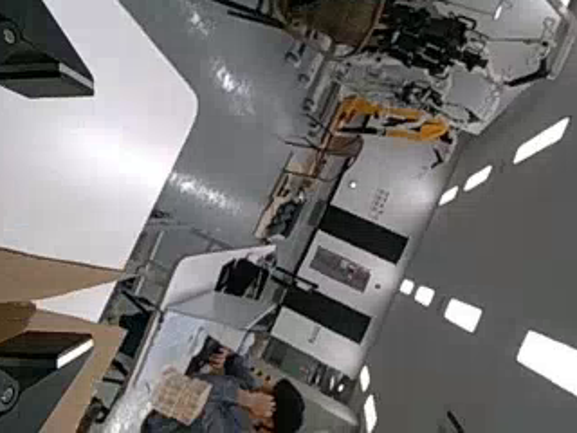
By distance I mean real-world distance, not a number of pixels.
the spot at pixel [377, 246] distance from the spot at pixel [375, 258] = 0.31 m
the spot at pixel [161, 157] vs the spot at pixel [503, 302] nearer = the spot at pixel [161, 157]
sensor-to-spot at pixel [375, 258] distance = 9.61 m
